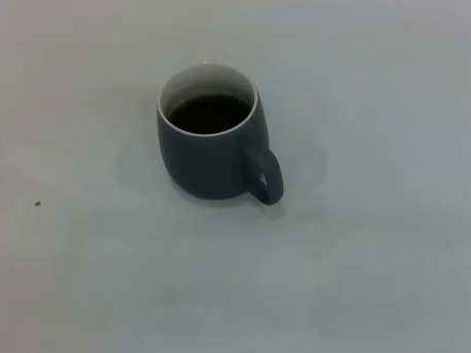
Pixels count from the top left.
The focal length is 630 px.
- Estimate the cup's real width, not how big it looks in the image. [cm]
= 9.3
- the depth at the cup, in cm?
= 51.8
